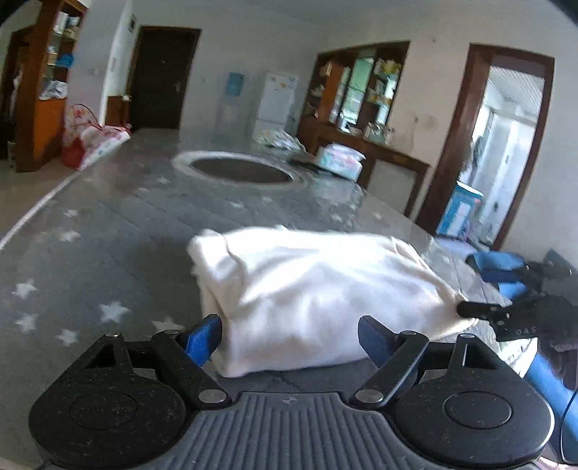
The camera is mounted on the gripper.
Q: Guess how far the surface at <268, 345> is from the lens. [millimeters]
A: I'd say 152 mm.
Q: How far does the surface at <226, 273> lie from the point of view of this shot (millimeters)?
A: Approximately 193 mm.
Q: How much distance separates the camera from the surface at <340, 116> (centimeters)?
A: Depth: 390.0 cm.
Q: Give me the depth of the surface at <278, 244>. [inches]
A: Approximately 10.3 in.
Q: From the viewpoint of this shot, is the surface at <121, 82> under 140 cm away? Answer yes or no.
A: No
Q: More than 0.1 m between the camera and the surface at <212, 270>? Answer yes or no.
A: Yes
